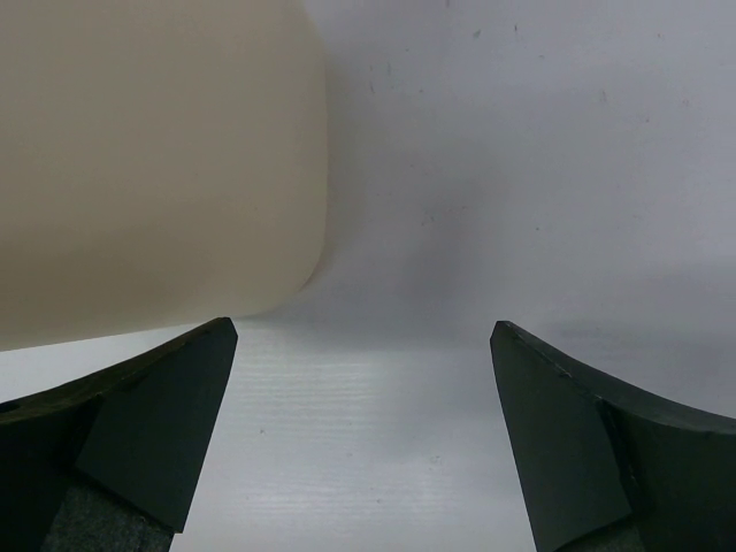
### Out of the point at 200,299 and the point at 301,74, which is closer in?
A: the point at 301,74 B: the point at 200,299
B

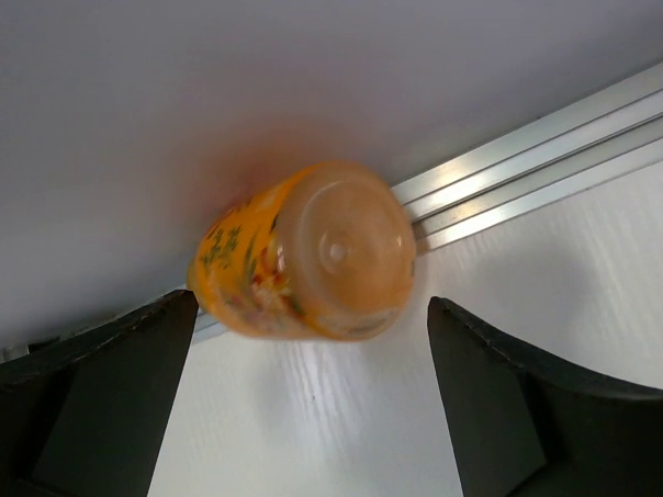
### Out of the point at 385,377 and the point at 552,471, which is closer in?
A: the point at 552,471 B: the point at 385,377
A

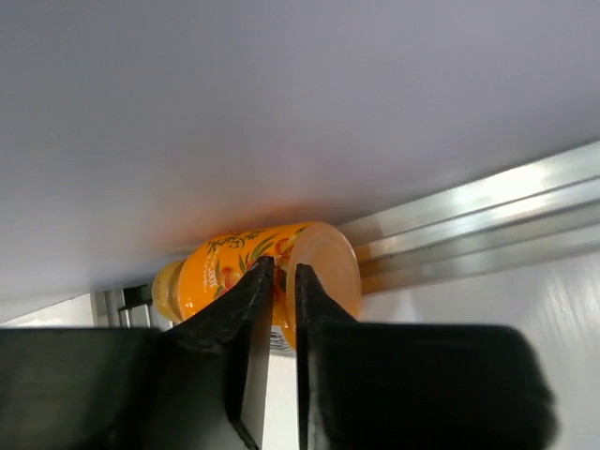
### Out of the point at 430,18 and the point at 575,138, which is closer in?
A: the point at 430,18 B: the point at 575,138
A

